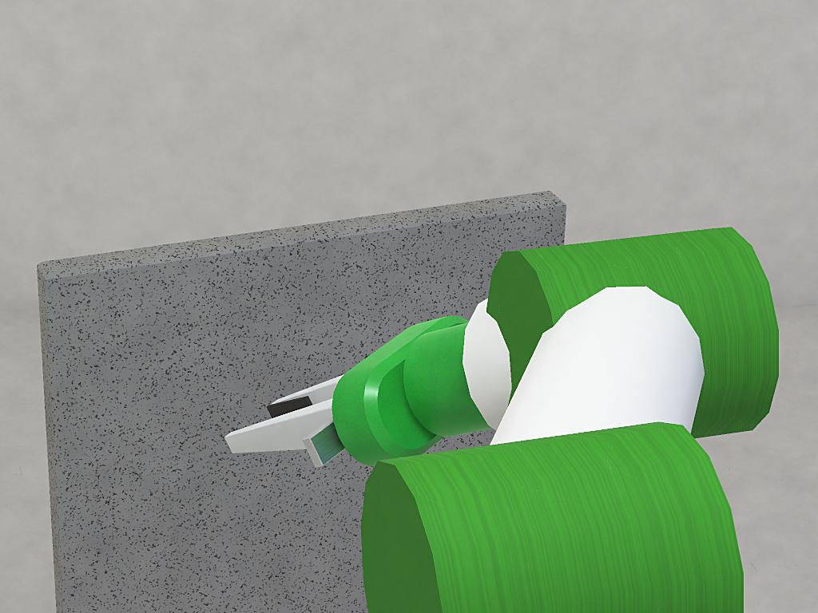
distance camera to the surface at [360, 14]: 10.8 feet.
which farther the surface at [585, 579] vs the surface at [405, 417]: The surface at [405, 417].
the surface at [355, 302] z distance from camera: 6.4 feet.
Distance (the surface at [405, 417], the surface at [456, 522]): 1.2 feet.
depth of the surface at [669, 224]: 11.4 feet.
